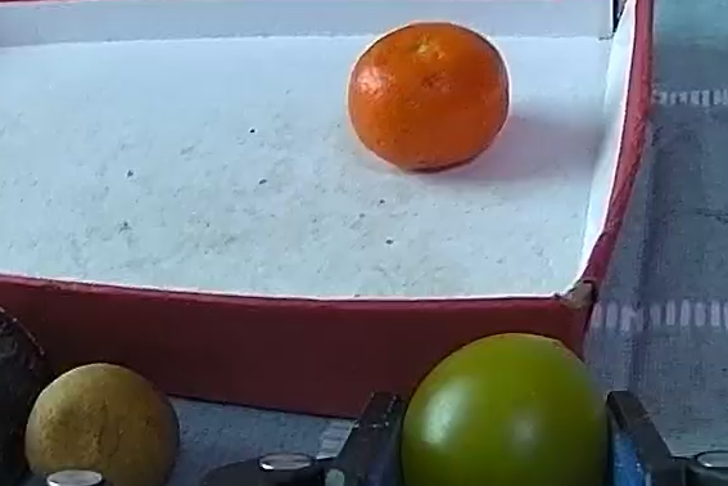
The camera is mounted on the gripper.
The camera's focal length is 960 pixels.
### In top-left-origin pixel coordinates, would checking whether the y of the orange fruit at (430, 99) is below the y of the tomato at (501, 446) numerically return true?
yes

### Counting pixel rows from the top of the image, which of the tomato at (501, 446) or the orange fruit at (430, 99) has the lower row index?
the orange fruit

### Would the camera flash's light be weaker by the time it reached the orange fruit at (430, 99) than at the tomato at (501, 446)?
yes

